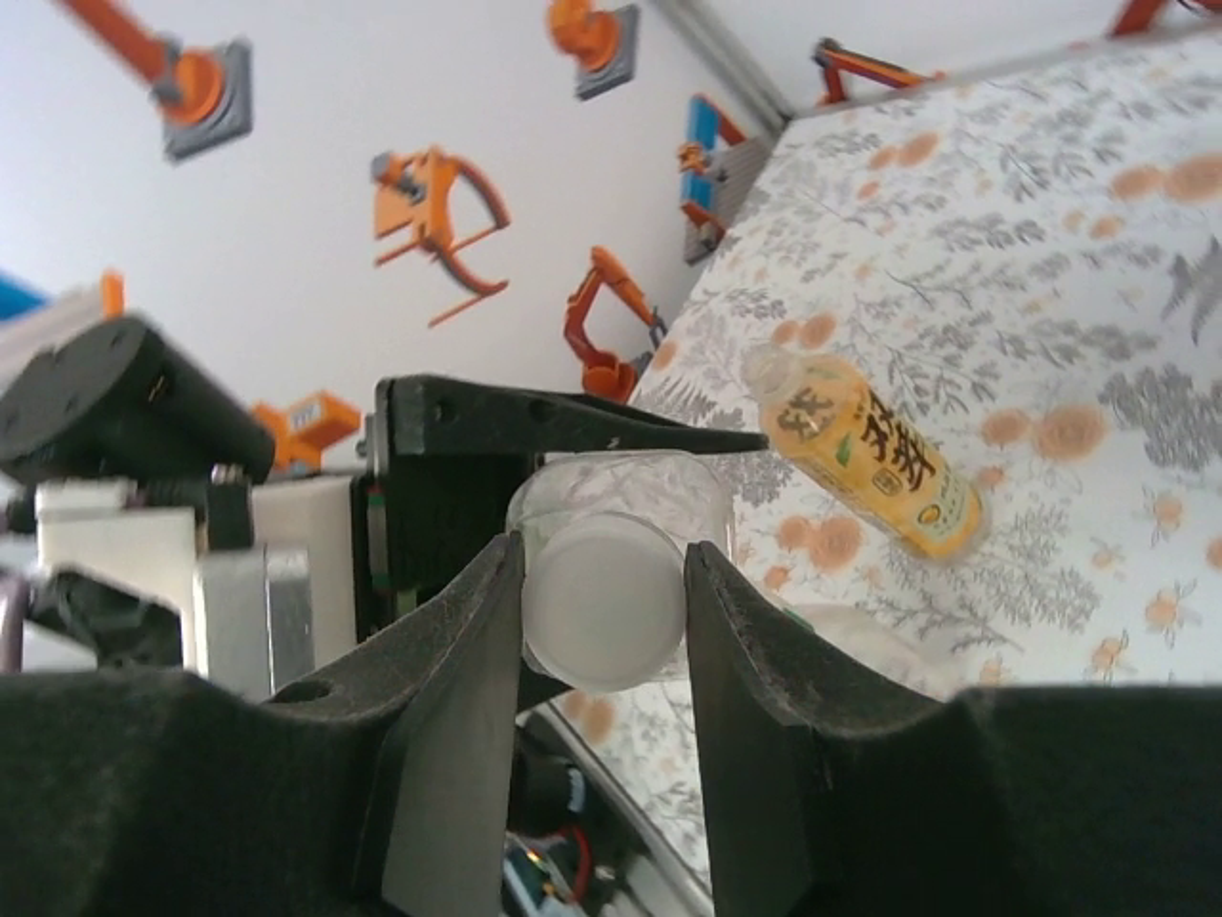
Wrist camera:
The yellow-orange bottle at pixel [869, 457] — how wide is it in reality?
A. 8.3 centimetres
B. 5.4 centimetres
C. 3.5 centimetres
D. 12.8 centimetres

B.

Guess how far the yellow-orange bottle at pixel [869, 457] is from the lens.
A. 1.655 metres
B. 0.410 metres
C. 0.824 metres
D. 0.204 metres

B.

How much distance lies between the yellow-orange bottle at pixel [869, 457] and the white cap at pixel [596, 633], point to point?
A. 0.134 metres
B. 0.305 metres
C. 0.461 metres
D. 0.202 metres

B.

